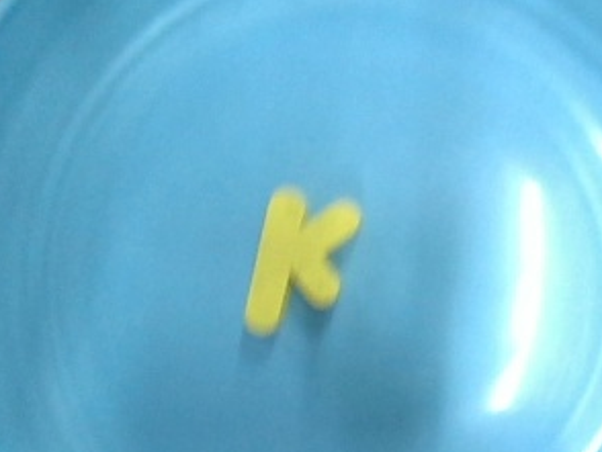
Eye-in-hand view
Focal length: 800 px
Can you measure point (197, 109) to point (193, 342)?
(A) 11.4 cm
(B) 23.1 cm
(C) 5.6 cm
-> C
How far is point (254, 82) from me, looking through this camera?
(A) 13.6 cm
(B) 28.9 cm
(C) 19.9 cm
-> C
Where along the depth axis is point (570, 199), counting from the camera?
(A) 4.5 cm
(B) 18.6 cm
(C) 9.1 cm
(D) 2.2 cm
-> B
What is the distance between the camera and point (244, 136)?
(A) 19.9 cm
(B) 11.4 cm
(C) 3.8 cm
(D) 6.6 cm
-> A
